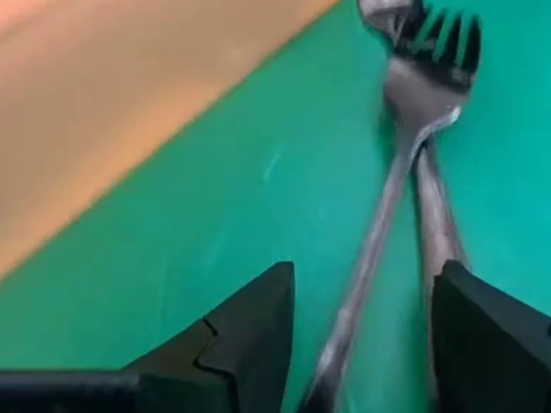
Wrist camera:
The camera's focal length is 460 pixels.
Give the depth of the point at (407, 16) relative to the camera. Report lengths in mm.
I'd say 147 mm.
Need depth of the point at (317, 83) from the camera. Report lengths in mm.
Depth: 143 mm.
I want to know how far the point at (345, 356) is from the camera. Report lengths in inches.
Somewhere near 4.1 in.
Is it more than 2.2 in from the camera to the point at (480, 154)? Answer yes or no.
Yes
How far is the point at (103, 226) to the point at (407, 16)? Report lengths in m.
approx 0.114 m
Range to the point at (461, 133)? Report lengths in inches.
Close to 5.1 in.
